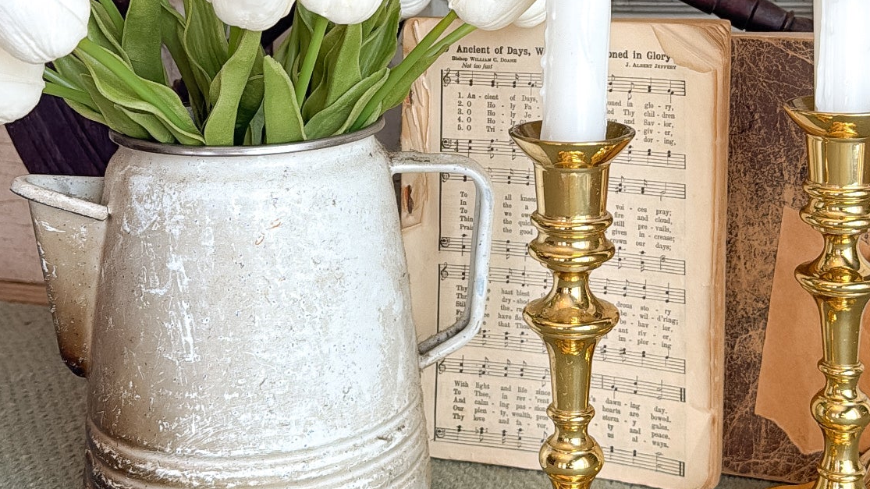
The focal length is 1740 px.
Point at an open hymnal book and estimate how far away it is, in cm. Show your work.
Pixel: (640, 267)
Endpoints: (538, 30), (608, 476)
Size in pixels = √((608 − 538)² + (476 − 30)²) = 451 px
True size ≈ 20.9 cm
Depth = focal length × true size ÷ size in pixels = 1740 × 20.9 ÷ 451 = 80.6 cm
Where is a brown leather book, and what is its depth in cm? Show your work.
Pixel: (789, 243)
Endpoints: (796, 477), (804, 35)
Size in pixels = √((804 − 796)² + (477 − 35)²) = 442 px
True size ≈ 20.5 cm
Depth = focal length × true size ÷ size in pixels = 1740 × 20.5 ÷ 442 = 80.7 cm
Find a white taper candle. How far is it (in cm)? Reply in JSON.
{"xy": [843, 4], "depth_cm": 70.6}
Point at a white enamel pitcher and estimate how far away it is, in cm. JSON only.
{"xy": [247, 349], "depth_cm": 70.3}
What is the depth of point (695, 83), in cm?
78.7
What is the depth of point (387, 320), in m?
0.737
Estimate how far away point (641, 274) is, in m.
0.802
